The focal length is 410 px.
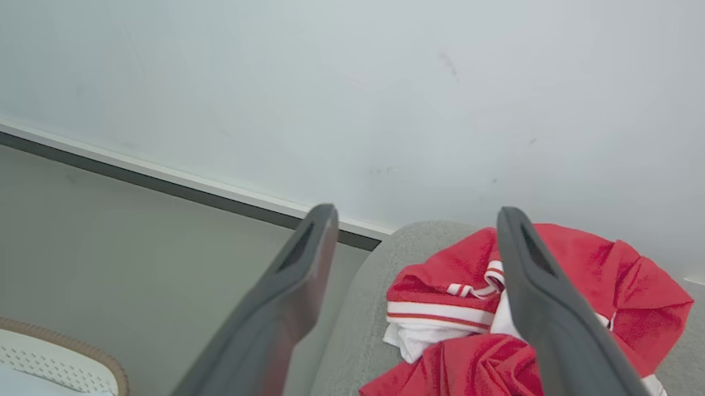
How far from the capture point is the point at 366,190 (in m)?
0.746

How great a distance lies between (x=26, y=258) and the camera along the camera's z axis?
0.767m

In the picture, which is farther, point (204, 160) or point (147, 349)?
point (204, 160)

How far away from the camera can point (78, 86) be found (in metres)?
0.796

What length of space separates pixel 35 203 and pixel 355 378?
2.631ft

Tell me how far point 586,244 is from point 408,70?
36.8 cm

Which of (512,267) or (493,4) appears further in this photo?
(493,4)

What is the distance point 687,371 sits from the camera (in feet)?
0.990

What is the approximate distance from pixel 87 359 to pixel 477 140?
0.577 metres

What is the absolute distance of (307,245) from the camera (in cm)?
9.7

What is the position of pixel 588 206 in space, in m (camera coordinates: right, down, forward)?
(0.386, 0.015, 0.620)

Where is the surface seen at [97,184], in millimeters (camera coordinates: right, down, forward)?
(-512, -29, 911)

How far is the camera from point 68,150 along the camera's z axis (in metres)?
0.895

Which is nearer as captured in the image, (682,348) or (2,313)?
(682,348)

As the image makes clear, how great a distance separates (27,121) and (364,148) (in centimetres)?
69.2

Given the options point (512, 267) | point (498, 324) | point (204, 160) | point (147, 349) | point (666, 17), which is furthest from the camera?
point (204, 160)

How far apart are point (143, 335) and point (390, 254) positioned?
46.1 cm

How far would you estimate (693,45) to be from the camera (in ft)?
1.418

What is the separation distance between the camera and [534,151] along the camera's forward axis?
593mm

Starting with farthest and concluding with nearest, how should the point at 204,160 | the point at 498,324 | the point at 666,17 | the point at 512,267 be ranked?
the point at 204,160 → the point at 666,17 → the point at 498,324 → the point at 512,267

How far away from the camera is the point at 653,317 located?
281mm

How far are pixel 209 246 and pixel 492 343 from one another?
665mm

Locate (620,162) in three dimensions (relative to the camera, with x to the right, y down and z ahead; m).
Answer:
(0.400, -0.053, 0.556)
